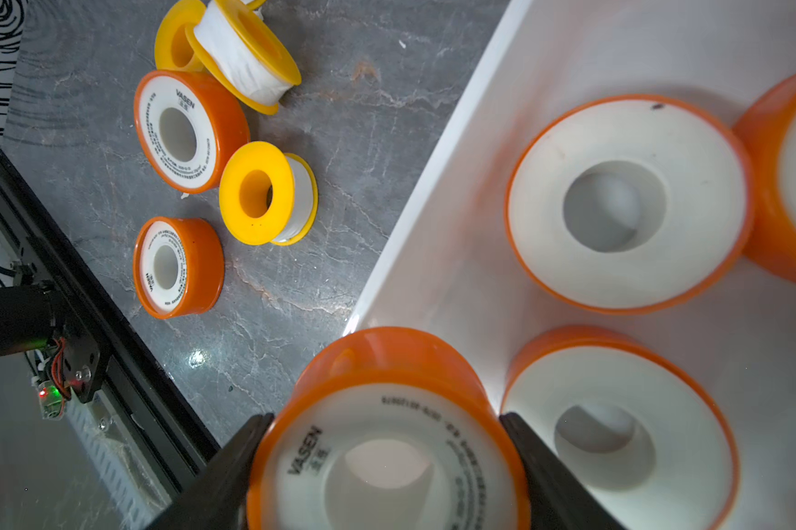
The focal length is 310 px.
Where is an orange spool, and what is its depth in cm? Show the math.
Position in the image: (178, 268)
Endpoints: (178, 219), (178, 315)
Apparent size = 315 − 219 = 96 px
Physical size ≈ 6.4 cm
Distance = focal length × physical size ÷ apparent size = 310 × 6.4 ÷ 96 = 20.7 cm
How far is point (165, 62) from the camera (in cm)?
21.7
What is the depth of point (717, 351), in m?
0.114
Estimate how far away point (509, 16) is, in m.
0.086
